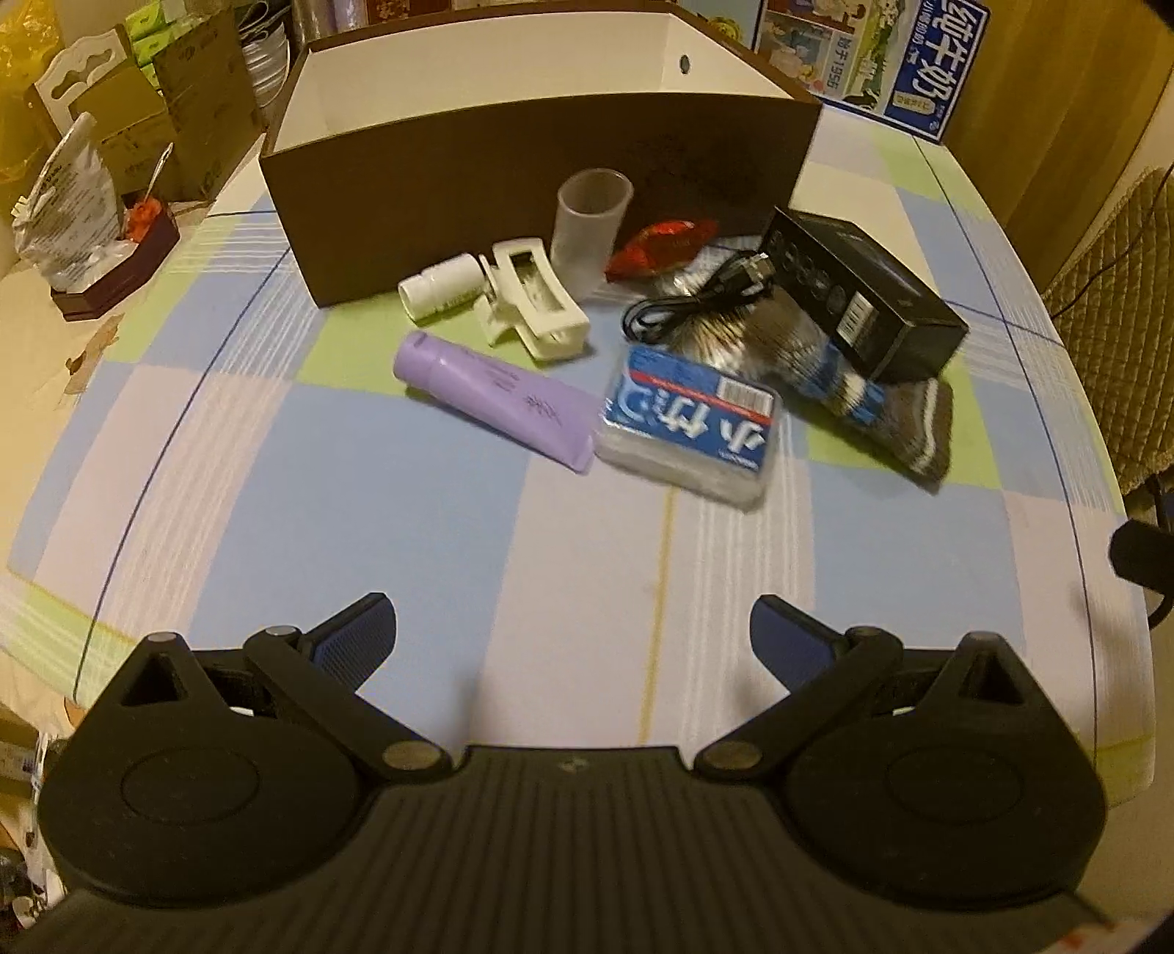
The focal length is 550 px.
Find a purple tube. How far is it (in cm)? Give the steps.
Location: (498, 396)
Edges: (484, 427), (515, 365)
Size in pixels = √((515 - 484)² + (427 - 365)²) = 69 px
True size ≈ 3.5 cm
Distance = focal length × true size / size in pixels = 550 × 3.5 / 69 = 27.9 cm
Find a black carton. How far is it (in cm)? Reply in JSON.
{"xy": [866, 293], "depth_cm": 25.9}
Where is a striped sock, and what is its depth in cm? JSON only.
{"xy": [866, 396], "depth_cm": 25.8}
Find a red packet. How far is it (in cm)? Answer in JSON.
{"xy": [660, 246], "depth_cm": 29.4}
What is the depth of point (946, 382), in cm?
31.3
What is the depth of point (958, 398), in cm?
30.7
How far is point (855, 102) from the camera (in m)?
0.512
